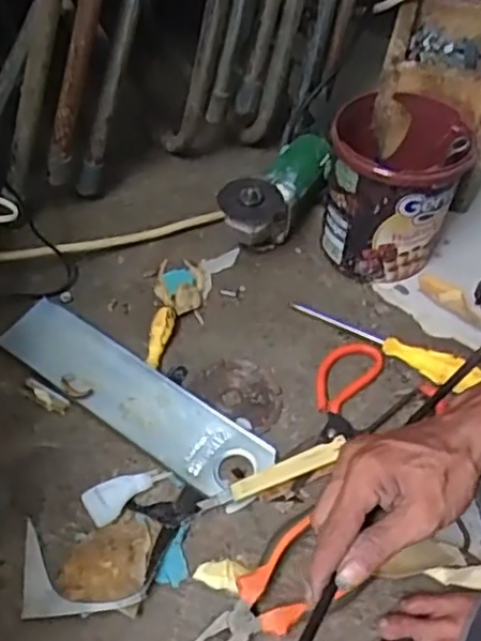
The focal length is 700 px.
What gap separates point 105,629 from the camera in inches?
21.14

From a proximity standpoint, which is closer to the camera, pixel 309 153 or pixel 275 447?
pixel 275 447

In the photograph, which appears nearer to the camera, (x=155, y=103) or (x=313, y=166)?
(x=313, y=166)

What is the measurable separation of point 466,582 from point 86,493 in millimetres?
333

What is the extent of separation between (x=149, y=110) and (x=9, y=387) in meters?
0.554

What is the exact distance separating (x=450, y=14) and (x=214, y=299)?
486mm

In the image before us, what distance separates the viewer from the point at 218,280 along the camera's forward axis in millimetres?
800

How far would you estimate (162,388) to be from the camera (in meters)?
0.680

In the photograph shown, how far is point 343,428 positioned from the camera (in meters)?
0.674

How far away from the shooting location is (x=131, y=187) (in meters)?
0.890

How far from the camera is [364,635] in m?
0.554

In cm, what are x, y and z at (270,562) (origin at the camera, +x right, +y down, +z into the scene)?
(2.5, 19.8, 56.2)

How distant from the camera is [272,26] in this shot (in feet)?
2.790

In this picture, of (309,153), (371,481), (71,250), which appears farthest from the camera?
(309,153)

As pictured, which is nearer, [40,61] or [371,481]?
[371,481]

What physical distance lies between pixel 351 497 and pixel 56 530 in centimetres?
28.2

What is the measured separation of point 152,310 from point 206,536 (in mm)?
272

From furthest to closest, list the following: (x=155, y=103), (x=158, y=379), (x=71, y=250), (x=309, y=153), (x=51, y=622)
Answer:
(x=155, y=103)
(x=309, y=153)
(x=71, y=250)
(x=158, y=379)
(x=51, y=622)

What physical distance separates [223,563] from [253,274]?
35.0 cm

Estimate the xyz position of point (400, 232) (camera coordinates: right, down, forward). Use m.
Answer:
(0.168, -0.092, 0.752)

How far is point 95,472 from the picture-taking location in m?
0.626

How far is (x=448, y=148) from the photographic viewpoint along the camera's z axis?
2.517ft

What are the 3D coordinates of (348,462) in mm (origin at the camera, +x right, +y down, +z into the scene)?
(72, 95, 461)
